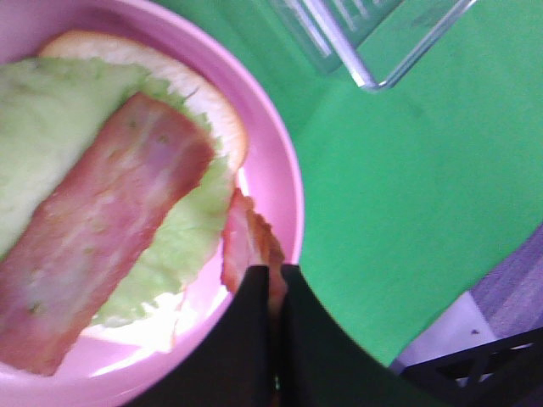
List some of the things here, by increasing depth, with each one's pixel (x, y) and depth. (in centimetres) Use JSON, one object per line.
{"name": "green lettuce leaf", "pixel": [52, 110], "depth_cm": 16.0}
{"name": "bread slice", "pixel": [226, 125], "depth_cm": 19.2}
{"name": "pink bowl", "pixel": [96, 371], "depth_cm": 21.2}

